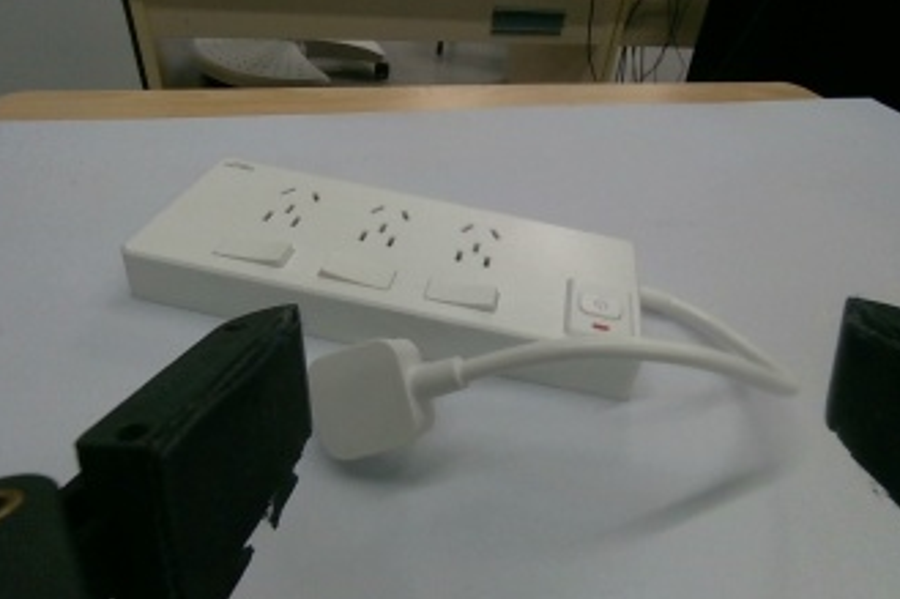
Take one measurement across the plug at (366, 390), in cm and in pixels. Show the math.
Actual size ≈ 3.5 cm
Edges: (355, 345), (382, 451)
Size in the image = sqrt((382 - 355)^2 + (451 - 345)^2) = 109 px
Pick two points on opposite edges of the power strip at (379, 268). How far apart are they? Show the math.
Actual size ≈ 21.0 cm
Edges: (152, 221), (639, 323)
Size in the image = sqrt((639 - 152)^2 + (323 - 221)^2) = 498 px
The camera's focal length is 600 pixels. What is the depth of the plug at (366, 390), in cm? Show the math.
Distance = focal length * actual size / size in the image = 600 * 3.5 / 109 = 19.3 cm
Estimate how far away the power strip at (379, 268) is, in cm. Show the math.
Distance = focal length * actual size / size in the image = 600 * 21.0 / 498 = 25.3 cm
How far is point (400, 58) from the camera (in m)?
2.214
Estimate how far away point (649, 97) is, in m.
0.606
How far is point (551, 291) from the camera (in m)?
0.257
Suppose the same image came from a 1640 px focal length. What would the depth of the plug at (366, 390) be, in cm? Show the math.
Distance = focal length * actual size / size in the image = 1640 * 3.5 / 109 = 52.7 cm
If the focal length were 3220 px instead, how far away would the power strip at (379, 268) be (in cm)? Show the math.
Distance = focal length * actual size / size in the image = 3220 * 21.0 / 498 = 135.8 cm
